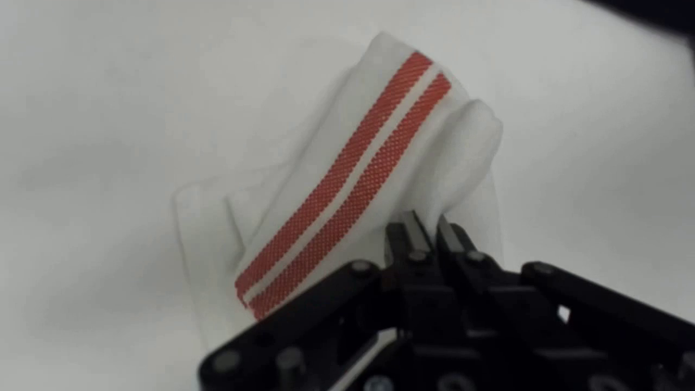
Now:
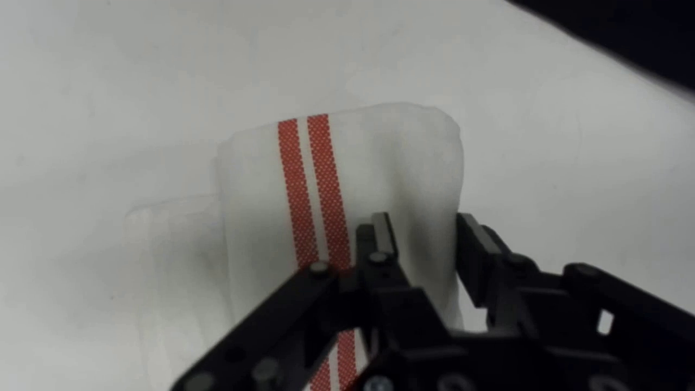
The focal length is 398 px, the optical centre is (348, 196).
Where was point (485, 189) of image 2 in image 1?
[510, 149]
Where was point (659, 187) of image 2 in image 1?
[660, 127]
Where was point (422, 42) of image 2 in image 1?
[432, 16]
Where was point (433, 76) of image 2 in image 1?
[447, 47]
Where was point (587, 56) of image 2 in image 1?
[583, 15]
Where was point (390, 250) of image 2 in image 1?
on the gripper
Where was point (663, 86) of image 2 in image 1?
[651, 35]
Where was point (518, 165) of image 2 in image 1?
[536, 122]
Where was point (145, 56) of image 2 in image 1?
[151, 56]
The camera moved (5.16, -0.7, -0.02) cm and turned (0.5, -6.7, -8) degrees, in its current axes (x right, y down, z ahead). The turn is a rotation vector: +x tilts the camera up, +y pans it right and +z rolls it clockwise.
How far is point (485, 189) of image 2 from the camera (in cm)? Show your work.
Same point in image 1: (510, 149)
Lens distortion: small
With the camera's turn undone = (510, 149) rotated by (-0.5, 6.7, 8) degrees = (572, 178)
Shift in x = 572 - 485 = 87 px
Pixels from centre = 572 - 348 = 224 px
Depth = (focal length * move right - pixels from centre * move ahead) / shift = (398 * 5.16 - 224 * (-0.02)) / 87 = (2053.68 - (-4.48)) / 87 = 2058.16 / 87 = 23.7 cm
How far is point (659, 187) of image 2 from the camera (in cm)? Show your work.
Same point in image 1: (660, 127)
Lens distortion: small
With the camera's turn undone = (660, 127) rotated by (-0.5, 6.7, 8) degrees = (750, 176)
Shift in x = 750 - 659 = 91 px
Pixels from centre = 750 - 348 = 402 px
Depth = (focal length * move right - pixels from centre * move ahead) / shift = (398 * 5.16 - 402 * (-0.02)) / 91 = (2053.68 - (-8.04)) / 91 = 2061.72 / 91 = 22.7 cm
